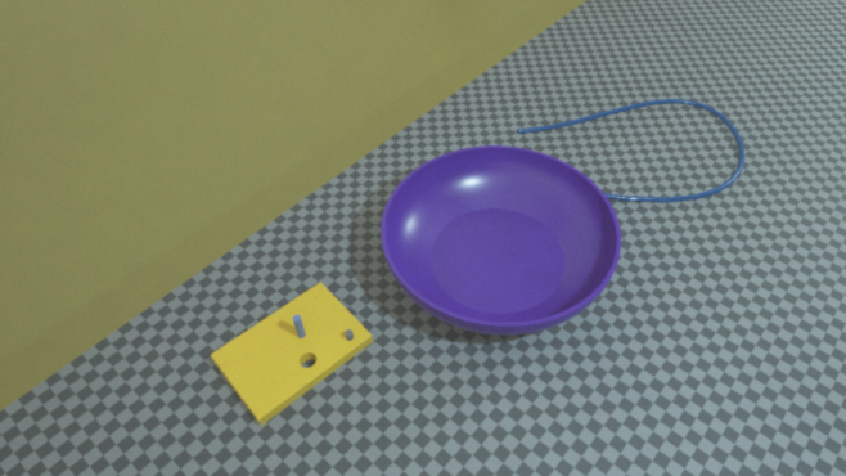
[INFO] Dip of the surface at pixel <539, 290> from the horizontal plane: 0°
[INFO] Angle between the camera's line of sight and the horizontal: 49°
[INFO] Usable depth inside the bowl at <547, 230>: 0.039 meters
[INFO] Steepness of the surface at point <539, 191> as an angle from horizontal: 39°
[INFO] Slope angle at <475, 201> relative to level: 28°
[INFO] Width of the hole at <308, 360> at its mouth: 0.012 meters
